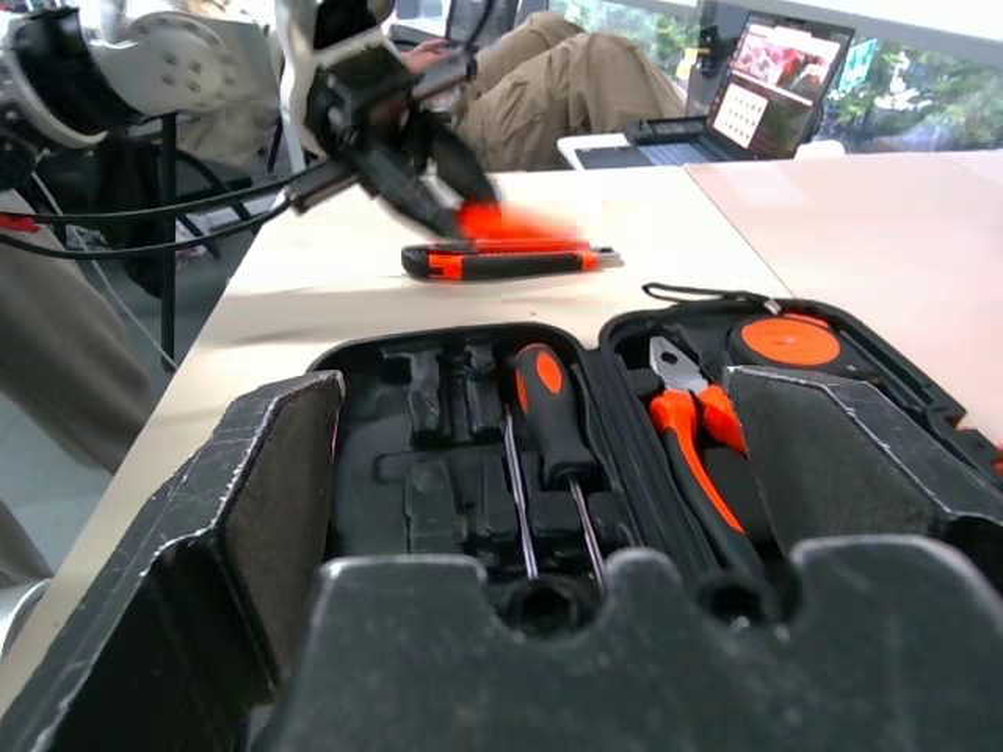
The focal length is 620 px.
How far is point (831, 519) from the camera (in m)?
0.07
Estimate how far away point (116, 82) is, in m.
0.30
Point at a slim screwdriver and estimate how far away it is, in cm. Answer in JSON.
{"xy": [544, 387], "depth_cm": 29.1}
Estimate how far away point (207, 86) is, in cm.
30.7
